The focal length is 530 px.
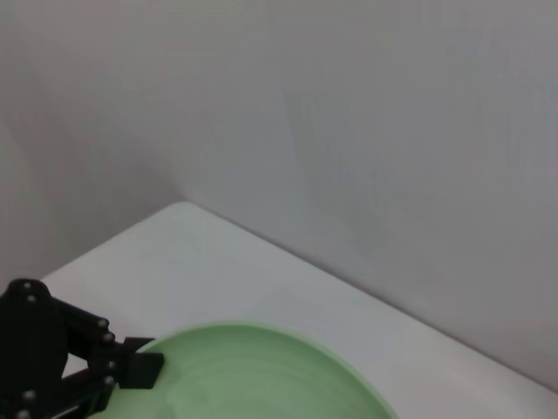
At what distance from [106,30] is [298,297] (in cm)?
39.3

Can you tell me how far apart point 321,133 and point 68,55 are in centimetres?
47.5

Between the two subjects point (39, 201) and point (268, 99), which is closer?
point (268, 99)

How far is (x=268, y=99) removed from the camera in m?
0.506

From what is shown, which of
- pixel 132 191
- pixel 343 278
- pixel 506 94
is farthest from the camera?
pixel 132 191

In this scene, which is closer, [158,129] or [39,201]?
[158,129]

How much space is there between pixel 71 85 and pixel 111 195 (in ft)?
0.828

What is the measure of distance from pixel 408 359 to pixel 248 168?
0.268m

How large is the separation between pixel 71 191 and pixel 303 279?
77.5 cm

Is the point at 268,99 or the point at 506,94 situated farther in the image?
the point at 268,99

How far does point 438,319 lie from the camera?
1.699 feet

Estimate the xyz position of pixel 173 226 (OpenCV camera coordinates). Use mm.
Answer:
(-161, 23, 758)

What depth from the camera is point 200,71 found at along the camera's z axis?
54.8 cm

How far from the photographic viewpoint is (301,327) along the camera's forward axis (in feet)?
1.817

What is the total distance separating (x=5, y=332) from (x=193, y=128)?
408 millimetres

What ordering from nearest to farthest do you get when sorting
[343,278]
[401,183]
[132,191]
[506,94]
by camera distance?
[506,94], [401,183], [343,278], [132,191]

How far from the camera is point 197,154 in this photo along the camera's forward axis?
67.7 cm

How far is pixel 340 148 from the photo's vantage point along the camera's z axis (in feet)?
1.562

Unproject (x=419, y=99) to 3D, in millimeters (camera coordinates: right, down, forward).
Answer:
(98, -81, 384)

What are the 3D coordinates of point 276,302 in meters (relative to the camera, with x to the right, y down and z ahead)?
(-0.009, 0.103, 0.591)

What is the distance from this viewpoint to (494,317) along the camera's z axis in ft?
1.513

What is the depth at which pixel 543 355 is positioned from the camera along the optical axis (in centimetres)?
44.5

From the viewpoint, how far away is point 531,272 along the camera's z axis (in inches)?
15.97
